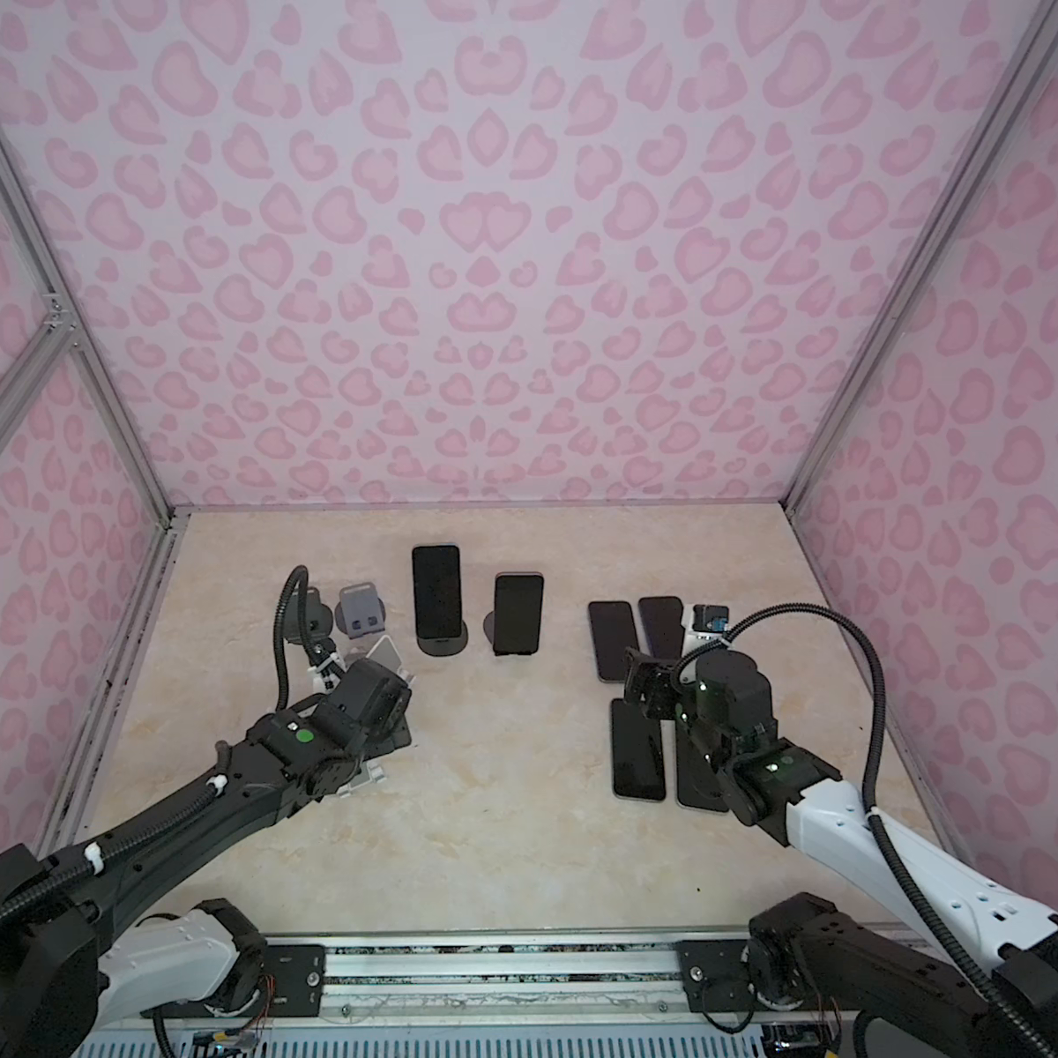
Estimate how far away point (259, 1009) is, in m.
0.723
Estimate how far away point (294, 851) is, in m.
0.842
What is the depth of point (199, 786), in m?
0.518
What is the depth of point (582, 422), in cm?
113.6
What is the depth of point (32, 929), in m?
0.461
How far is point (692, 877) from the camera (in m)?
0.832
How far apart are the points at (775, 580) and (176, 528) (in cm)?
107.2
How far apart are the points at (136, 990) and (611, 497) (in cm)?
103.7
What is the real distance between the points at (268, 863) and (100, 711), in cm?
38.5
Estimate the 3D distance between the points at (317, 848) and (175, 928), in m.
0.271
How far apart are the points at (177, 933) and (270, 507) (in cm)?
80.3
